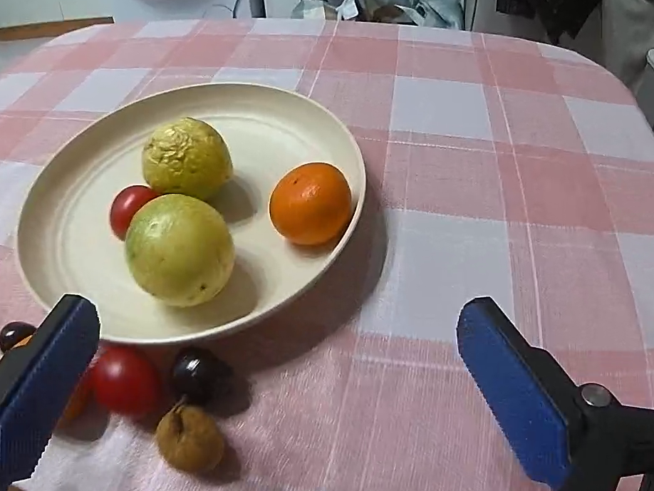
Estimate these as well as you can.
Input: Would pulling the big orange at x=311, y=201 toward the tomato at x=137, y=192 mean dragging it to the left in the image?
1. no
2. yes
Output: 2.
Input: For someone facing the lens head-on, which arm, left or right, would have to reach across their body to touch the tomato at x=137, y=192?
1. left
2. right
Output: 1.
